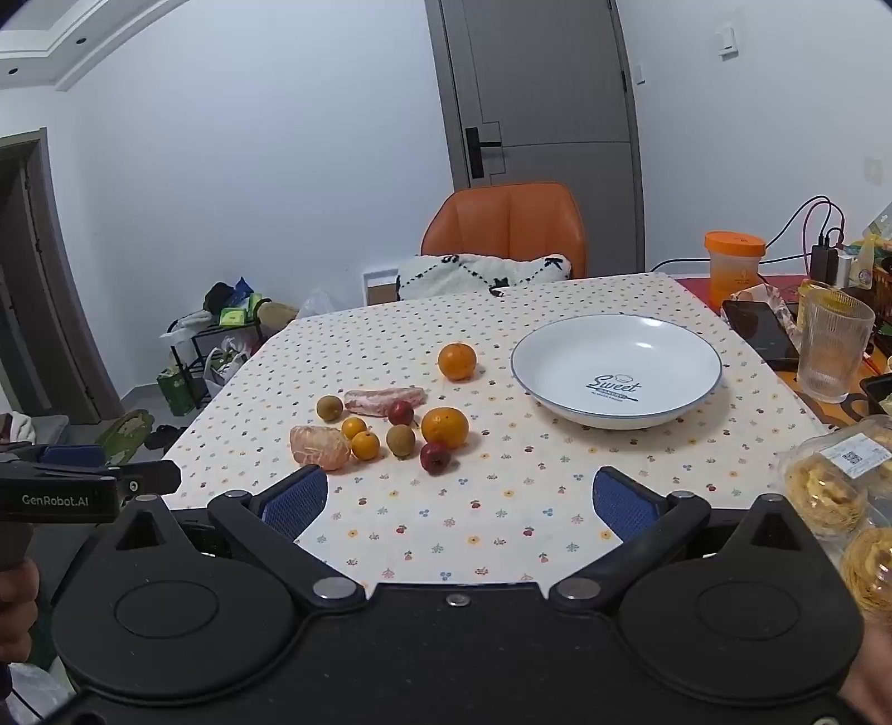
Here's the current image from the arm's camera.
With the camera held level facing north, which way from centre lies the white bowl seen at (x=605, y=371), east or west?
east
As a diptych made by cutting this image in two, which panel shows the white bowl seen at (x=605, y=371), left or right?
right
